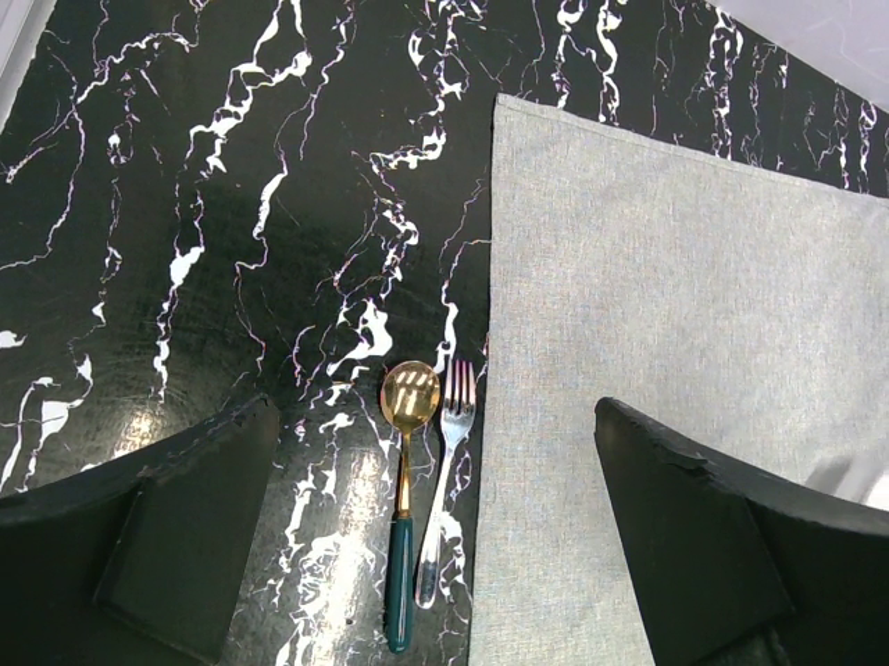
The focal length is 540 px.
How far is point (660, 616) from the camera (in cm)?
10.6
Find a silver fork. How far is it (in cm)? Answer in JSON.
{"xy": [459, 410], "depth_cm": 37.4}
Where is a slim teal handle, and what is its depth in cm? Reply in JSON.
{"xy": [399, 600], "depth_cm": 34.4}
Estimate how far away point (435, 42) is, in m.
0.412
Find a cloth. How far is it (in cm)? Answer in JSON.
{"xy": [704, 290], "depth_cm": 48.0}
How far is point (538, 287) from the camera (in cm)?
41.8
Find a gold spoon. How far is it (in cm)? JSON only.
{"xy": [411, 389], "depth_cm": 35.0}
